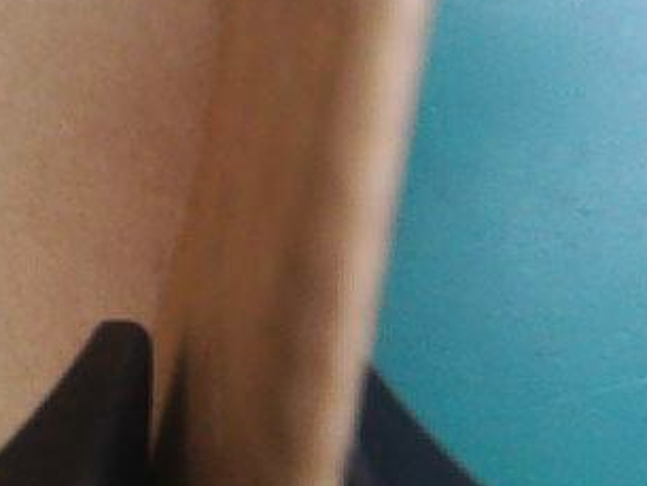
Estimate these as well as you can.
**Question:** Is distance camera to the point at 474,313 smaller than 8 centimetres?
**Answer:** no

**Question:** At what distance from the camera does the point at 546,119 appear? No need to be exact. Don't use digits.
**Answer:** sixteen centimetres

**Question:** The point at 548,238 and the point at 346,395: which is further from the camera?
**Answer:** the point at 548,238

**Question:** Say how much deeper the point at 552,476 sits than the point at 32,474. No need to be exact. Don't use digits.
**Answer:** ten centimetres

